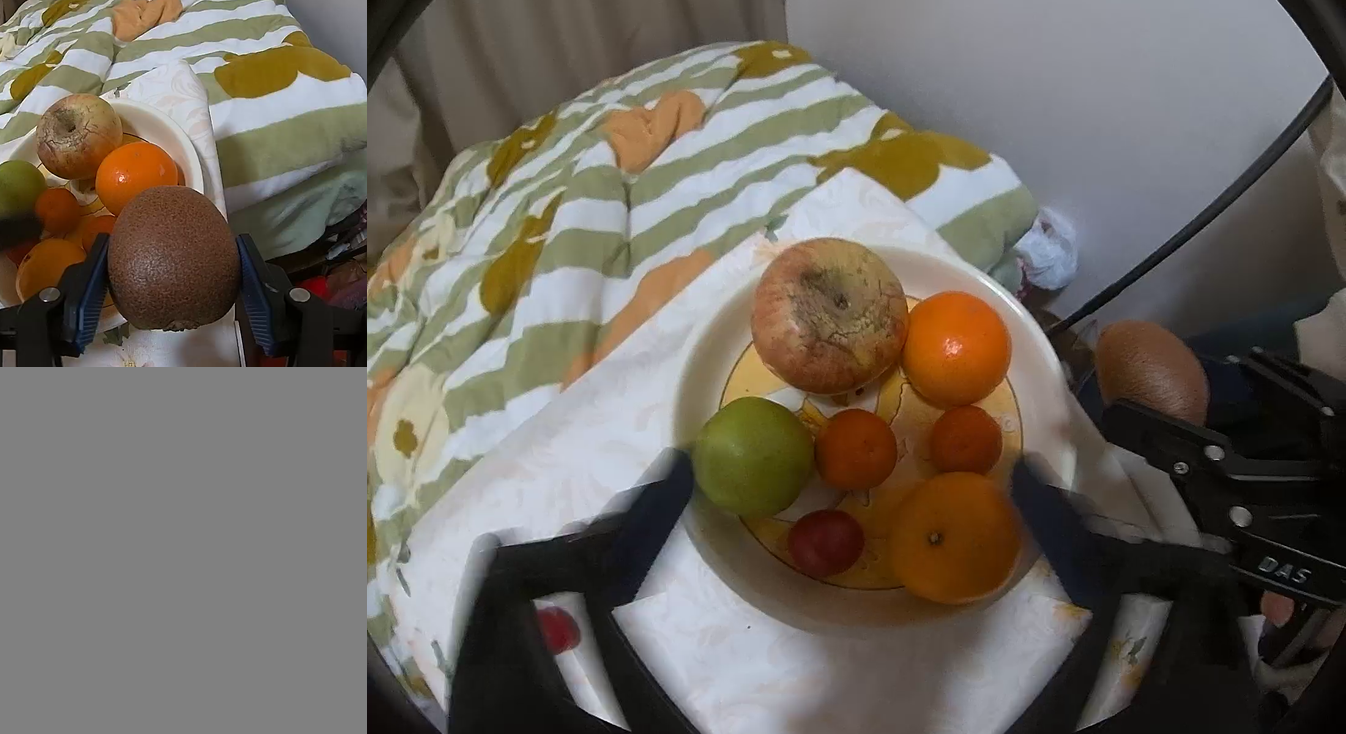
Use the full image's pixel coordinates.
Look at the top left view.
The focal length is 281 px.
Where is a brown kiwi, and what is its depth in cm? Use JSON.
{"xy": [174, 262], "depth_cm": 9.1}
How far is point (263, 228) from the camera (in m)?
0.49
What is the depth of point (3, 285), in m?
0.18
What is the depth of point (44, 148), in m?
0.20
